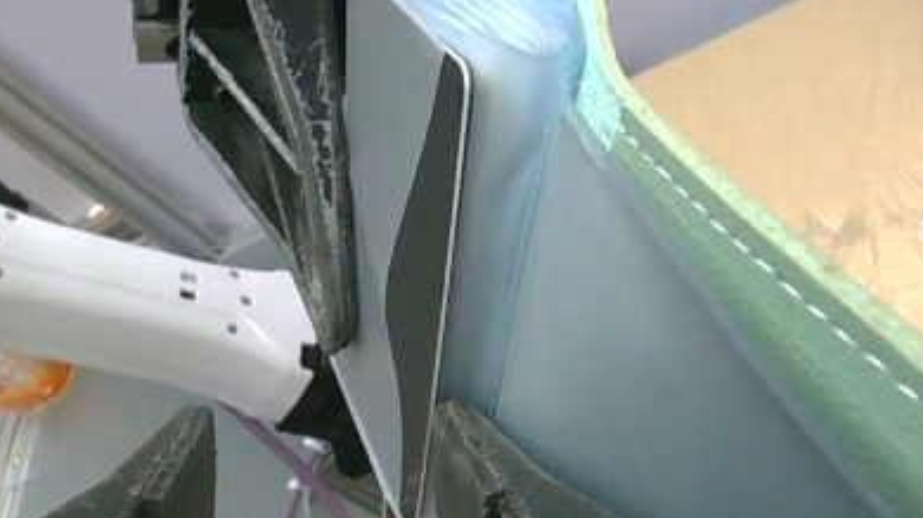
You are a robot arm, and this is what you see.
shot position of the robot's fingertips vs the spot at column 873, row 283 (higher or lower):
lower
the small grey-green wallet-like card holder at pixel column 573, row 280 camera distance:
0.114 meters
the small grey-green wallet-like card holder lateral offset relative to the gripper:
0.031 meters to the right
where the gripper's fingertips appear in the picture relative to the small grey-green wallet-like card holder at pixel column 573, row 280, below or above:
below
